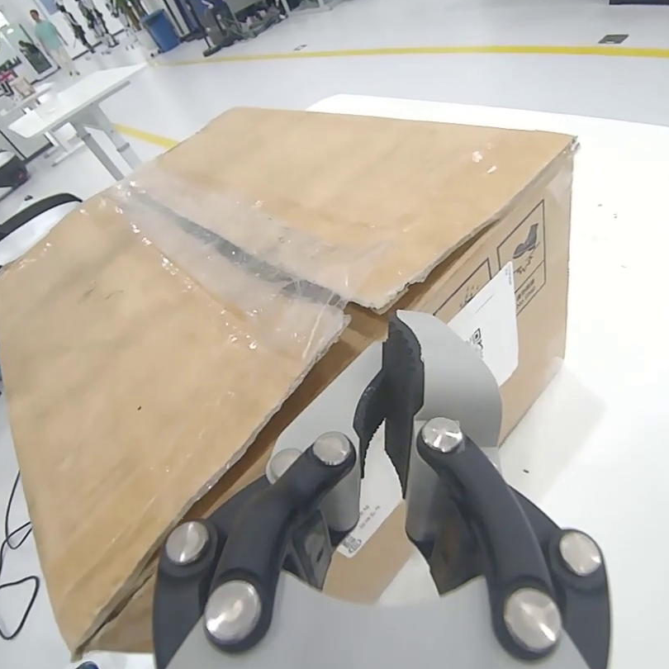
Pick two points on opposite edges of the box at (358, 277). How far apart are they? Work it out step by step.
Actual span ~ 24.5 cm
Endpoints: (22, 480), (572, 149)
Span in the image = sqrt((572 - 22)**2 + (480 - 149)**2) = 642 px
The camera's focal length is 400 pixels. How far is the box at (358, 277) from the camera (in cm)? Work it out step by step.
Depth = focal length * actual span / span in the image = 400 * 24.5 / 642 = 15.3 cm
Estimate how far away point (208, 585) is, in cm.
6.7
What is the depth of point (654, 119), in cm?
140.4
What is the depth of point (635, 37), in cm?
181.5
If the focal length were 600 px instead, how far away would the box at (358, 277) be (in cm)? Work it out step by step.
Depth = focal length * actual span / span in the image = 600 * 24.5 / 642 = 22.9 cm
